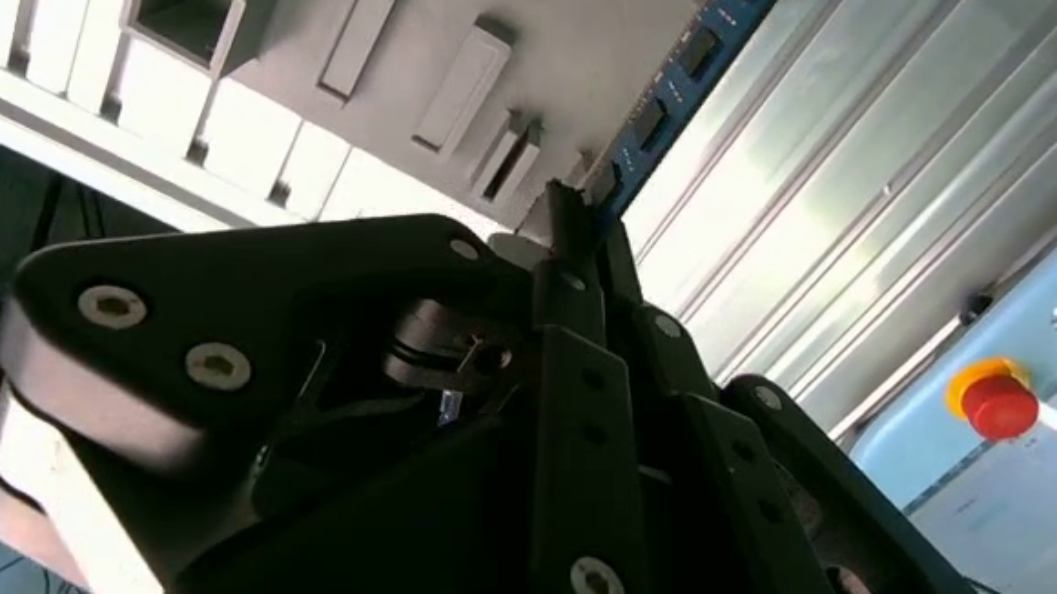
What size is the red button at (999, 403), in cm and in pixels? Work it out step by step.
Real size ≈ 2.8 cm
Endpoints: (986, 377), (1016, 435)
Size in the image = √((1016 − 986)² + (435 − 377)²) = 65 px
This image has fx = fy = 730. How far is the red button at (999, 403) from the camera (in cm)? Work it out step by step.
Distance = focal length × real size / size in the image = 730 × 2.8 / 65 = 31.4 cm
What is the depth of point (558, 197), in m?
0.161
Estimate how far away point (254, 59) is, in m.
0.295
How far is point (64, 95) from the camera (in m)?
0.316
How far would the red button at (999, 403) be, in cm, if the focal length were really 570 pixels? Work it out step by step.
Distance = focal length × real size / size in the image = 570 × 2.8 / 65 = 24.6 cm
